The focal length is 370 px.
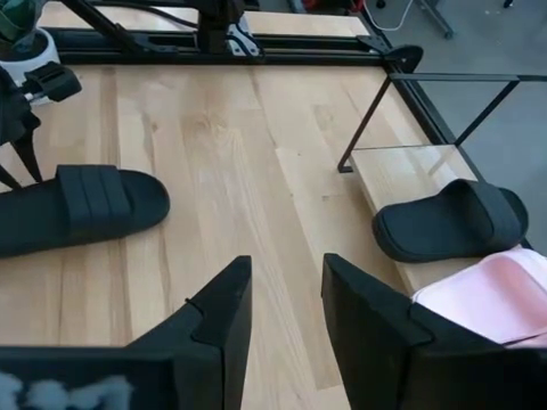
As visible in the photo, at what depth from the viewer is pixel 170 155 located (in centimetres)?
54.1

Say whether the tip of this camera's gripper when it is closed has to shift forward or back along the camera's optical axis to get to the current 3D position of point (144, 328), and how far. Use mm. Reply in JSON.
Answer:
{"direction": "forward", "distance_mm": 285}

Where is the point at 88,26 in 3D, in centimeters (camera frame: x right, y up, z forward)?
(-33.2, 31.9, 63.3)

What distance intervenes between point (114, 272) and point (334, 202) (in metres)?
0.321

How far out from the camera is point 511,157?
2.153 m

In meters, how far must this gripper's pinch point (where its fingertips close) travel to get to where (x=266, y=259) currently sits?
0.373

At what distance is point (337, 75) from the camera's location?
0.743m

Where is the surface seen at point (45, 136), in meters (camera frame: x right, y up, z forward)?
(-0.332, 0.100, 0.510)

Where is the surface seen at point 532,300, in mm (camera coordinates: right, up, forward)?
(283, -104, 417)

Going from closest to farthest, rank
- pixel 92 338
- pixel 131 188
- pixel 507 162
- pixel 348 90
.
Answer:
pixel 92 338
pixel 131 188
pixel 348 90
pixel 507 162

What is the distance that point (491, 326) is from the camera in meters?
0.419

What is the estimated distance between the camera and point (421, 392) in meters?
0.056

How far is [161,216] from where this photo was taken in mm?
456

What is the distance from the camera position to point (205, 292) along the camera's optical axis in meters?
0.079

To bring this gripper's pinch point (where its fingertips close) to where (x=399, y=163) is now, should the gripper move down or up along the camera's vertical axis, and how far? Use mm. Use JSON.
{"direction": "up", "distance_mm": 82}

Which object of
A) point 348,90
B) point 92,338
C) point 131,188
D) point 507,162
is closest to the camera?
point 92,338

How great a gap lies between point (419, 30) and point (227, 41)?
8.508 feet

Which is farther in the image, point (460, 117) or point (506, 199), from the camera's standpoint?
point (460, 117)

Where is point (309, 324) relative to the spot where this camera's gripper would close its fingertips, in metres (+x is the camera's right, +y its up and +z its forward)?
(0.038, -0.123, 0.332)

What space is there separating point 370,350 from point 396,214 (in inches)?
16.97

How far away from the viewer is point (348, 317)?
0.084m

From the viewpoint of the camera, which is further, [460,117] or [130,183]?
[460,117]

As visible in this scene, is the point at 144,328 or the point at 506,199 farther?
the point at 506,199

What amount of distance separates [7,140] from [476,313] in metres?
0.512

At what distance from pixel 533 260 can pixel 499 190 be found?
0.334 feet

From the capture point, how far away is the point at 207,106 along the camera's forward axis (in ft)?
2.019

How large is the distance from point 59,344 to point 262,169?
0.349m
